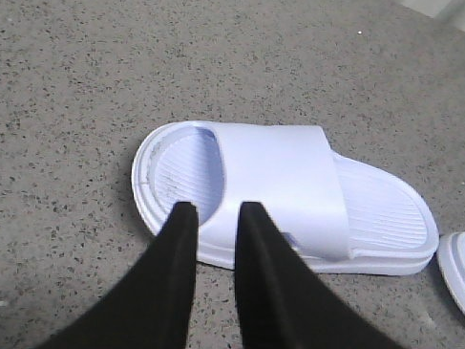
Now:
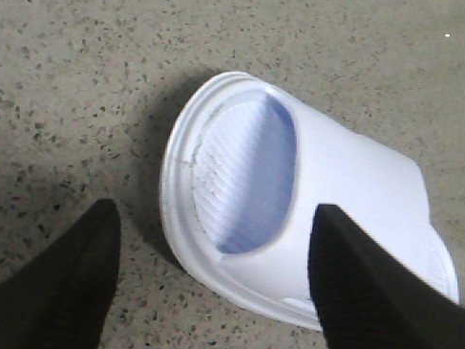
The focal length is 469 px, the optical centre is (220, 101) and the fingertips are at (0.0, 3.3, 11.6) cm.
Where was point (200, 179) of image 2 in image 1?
[162, 192]
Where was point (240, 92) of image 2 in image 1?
[170, 132]
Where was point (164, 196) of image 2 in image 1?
[140, 209]
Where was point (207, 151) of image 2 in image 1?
[163, 175]
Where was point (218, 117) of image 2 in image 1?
[162, 152]
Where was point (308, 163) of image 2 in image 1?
[231, 154]
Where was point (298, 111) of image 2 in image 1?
[216, 128]
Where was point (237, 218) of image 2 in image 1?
[205, 206]
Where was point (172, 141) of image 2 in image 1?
[133, 177]
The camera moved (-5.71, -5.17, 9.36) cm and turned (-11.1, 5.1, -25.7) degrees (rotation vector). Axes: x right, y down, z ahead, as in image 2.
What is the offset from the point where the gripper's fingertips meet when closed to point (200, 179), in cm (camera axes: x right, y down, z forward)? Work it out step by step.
Match in image 1: (162, 192)
Lens distortion: small
Without the rotation = (162, 192) rotated by (11.1, -5.1, 25.7) degrees = (107, 60)
Parallax in y = 60 − 179 = -119 px
Pixels from centre = 60 − 101 = -41 px
Depth = (focal length × move down − pixels from centre × move ahead) ÷ parallax = (469 × (-5.17) − (-41) × 9.36) ÷ (-119) = (-2424.73 − (-383.76)) ÷ (-119) = -2040.97 ÷ (-119) = 17.2 cm
Right of the camera = (x − centre x) × depth ÷ focal length = (200 − 220) × 17.2 ÷ 469 = -0.7 cm
Down from the camera = (y − centre y) × depth ÷ focal length = (179 − 101) × 17.2 ÷ 469 = 2.9 cm
Offset = (right, down, depth) − fingertips = (-0.7, 2.9, 17.2) − (0.0, 3.3, 11.6) = (-0.7, -0.4, 5.6) cm
Is that point where the fingertips would close? no
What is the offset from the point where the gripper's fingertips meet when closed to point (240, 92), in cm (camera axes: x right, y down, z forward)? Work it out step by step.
Match in image 1: (170, 132)
Lens distortion: small
Without the rotation = (170, 132) rotated by (11.1, -5.1, 25.7) degrees = (139, 9)
Parallax in x = 139 − 240 = -101 px
Pixels from centre = 139 − 220 = -81 px
Depth = (focal length × move right − pixels from centre × move ahead) ÷ parallax = (469 × (-5.71) − (-81) × 9.36) ÷ (-101) = (-2677.99 − (-758.16)) ÷ (-101) = -1919.83 ÷ (-101) = 19.0 cm
Right of the camera = (x − centre x) × depth ÷ focal length = (240 − 220) × 19.0 ÷ 469 = 0.8 cm
Down from the camera = (y − centre y) × depth ÷ focal length = (92 − 101) × 19.0 ÷ 469 = -0.4 cm
Offset = (right, down, depth) − fingertips = (0.8, -0.4, 19.0) − (0.0, 3.3, 11.6) = (0.8, -3.7, 7.4) cm
Is that point where the fingertips would close? no
